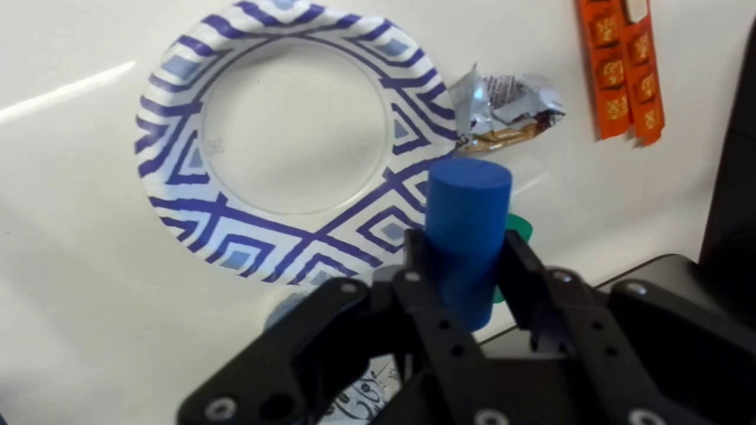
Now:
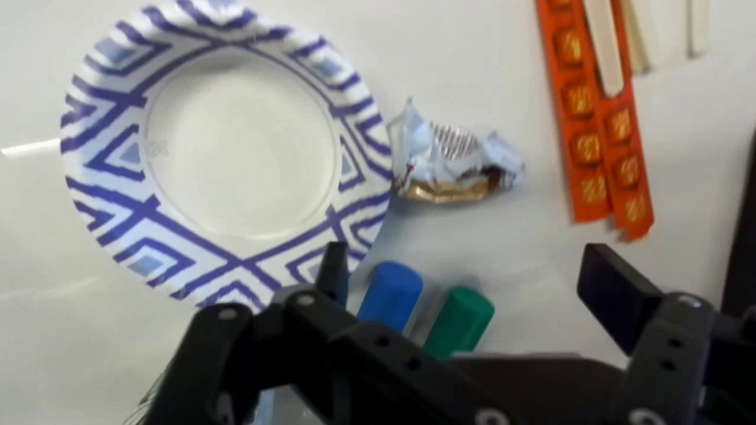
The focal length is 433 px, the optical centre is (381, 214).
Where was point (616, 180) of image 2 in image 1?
[637, 96]
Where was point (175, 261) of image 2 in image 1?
[258, 249]
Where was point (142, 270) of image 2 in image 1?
[233, 264]
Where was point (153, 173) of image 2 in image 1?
[214, 172]
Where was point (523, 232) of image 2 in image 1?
[554, 156]
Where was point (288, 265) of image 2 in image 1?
[359, 230]
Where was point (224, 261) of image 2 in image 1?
[299, 238]
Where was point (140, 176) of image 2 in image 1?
[206, 177]
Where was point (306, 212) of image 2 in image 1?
[364, 177]
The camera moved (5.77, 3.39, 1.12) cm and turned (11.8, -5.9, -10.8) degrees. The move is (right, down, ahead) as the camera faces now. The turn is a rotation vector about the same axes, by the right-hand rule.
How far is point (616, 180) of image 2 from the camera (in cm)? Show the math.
Same point in image 1: (637, 96)
Lens distortion: small
Without the rotation = (637, 96) rotated by (-11.8, 5.9, 10.8) degrees = (704, 239)
Disparity in x = 704 − 616 = 88 px
Pixels from centre = 704 − 381 = 323 px
Depth = (focal length × move right − pixels from centre × move ahead) / disparity = (433 × 5.77 − 323 × 1.12) / 88 = (2498.41 − 361.76) / 88 = 2136.65 / 88 = 24.3 cm
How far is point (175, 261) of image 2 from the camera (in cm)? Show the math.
Same point in image 1: (258, 249)
Lens distortion: small
Without the rotation = (258, 249) rotated by (-11.8, 5.9, 10.8) degrees = (289, 319)
Disparity in x = 289 − 175 = 114 px
Pixels from centre = 289 − 381 = -92 px
Depth = (focal length × move right − pixels from centre × move ahead) / disparity = (433 × 5.77 − (-92) × 1.12) / 114 = (2498.41 − (-103.04)) / 114 = 2601.45 / 114 = 22.8 cm
